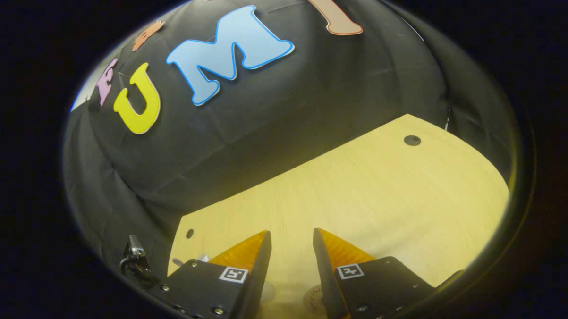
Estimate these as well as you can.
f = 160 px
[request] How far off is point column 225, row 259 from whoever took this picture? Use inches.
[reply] 3.2 inches.
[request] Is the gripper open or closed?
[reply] Open
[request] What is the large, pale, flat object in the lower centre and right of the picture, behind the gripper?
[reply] A light wooden tabletop
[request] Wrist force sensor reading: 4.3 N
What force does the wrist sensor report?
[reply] 4.3 N
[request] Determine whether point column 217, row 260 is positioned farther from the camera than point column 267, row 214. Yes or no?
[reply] No.
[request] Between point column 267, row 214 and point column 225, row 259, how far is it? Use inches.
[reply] 10.6 inches.
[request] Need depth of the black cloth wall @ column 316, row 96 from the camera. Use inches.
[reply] 15.2 inches.
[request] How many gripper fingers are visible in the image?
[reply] Two
